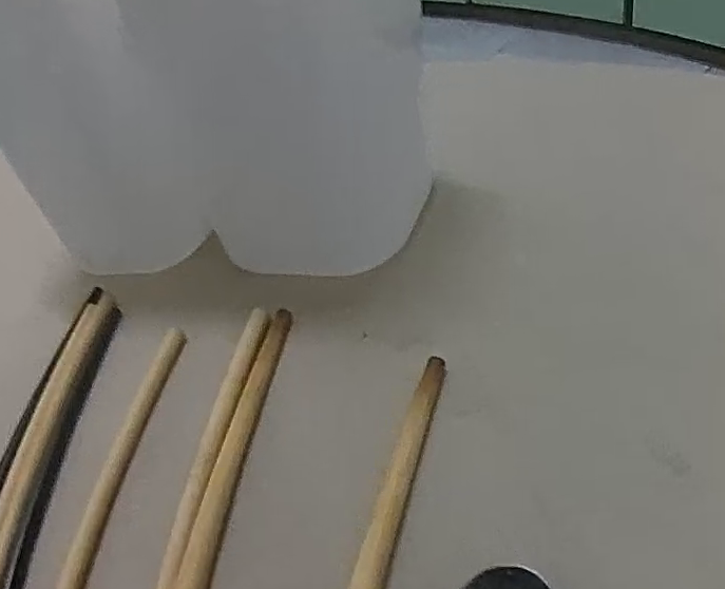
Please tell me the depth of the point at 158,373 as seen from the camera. 7.4 inches
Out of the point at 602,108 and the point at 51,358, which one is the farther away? the point at 602,108
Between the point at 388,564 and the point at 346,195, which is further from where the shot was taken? the point at 346,195
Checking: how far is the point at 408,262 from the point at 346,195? 1.3 inches
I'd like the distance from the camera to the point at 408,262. 7.8 inches
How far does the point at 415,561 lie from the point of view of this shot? 5.0 inches
